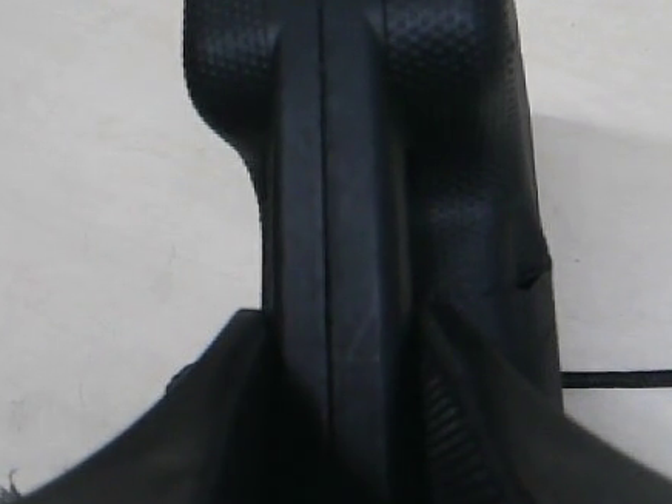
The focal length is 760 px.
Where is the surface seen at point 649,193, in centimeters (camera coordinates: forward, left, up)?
(30.1, -12.2, 2.3)

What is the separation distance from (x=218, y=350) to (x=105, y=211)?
287 mm

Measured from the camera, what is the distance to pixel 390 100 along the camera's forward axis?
0.351ft

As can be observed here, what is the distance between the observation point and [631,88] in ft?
1.01

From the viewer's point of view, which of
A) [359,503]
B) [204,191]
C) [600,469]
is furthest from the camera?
[204,191]

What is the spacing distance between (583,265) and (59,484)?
261 millimetres

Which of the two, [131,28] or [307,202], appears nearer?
[307,202]

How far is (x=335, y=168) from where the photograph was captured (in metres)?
0.10

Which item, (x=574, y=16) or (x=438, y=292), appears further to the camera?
(x=574, y=16)

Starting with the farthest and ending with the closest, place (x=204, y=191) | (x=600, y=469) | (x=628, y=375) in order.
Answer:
(x=204, y=191), (x=628, y=375), (x=600, y=469)

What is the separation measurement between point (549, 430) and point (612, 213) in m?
0.24

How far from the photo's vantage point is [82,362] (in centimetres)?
35.5

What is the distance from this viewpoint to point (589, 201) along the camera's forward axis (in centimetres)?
30.5

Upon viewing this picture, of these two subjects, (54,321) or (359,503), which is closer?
(359,503)

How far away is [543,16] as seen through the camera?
32.6 cm

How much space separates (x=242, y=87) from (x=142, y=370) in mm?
256

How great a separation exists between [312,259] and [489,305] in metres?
0.04

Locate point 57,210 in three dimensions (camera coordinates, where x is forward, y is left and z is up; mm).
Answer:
(376, 139, 21)

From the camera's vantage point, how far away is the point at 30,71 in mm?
401

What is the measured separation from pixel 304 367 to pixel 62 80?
1.120 feet

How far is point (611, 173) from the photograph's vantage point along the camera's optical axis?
305 mm

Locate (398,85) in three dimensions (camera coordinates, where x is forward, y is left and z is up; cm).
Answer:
(10.8, -0.9, 2.4)

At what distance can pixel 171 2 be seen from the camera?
1.261 feet
